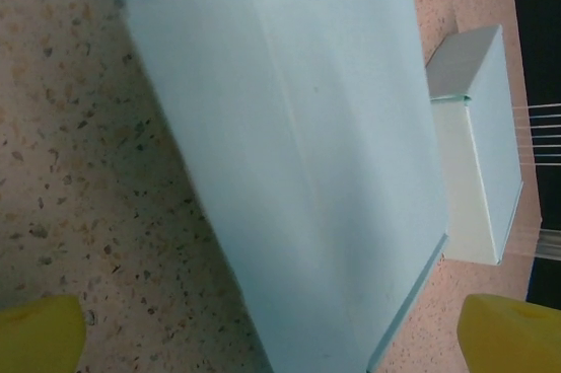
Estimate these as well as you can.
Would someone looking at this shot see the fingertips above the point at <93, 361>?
Yes.
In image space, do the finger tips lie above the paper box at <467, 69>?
No.
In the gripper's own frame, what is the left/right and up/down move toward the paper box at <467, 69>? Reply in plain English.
Correction is 0.13m to the right and 0.02m up.
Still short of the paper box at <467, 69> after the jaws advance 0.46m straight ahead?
no
